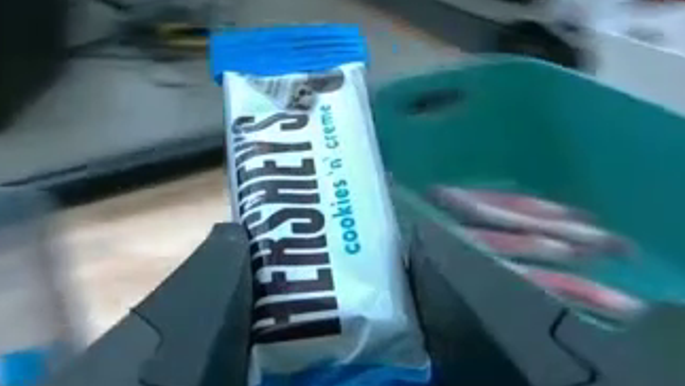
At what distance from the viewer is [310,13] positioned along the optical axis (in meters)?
3.464

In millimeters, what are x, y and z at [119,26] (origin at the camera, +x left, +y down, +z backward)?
(1038, -774, -3061)

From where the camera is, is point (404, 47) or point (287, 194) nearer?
point (287, 194)

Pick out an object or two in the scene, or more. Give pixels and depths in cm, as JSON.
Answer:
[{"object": "blue-and-white candy bar", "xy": [308, 225], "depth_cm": 10.6}]

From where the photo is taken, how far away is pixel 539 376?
0.069 metres

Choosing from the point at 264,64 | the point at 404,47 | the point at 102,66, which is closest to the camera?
the point at 264,64

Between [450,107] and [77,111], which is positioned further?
[77,111]

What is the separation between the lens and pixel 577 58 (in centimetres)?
60.6

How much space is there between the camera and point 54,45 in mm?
2468

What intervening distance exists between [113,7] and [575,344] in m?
3.366

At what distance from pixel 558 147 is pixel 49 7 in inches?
94.72

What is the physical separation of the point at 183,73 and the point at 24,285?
2505mm

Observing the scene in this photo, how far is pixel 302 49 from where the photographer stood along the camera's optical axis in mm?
129

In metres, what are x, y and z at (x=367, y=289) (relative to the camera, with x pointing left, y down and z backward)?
(-0.003, 0.014, -0.101)

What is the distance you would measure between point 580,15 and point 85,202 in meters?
3.532

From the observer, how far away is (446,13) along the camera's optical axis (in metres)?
3.685

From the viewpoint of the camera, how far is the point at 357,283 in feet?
0.332

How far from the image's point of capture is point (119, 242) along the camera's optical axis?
0.351m
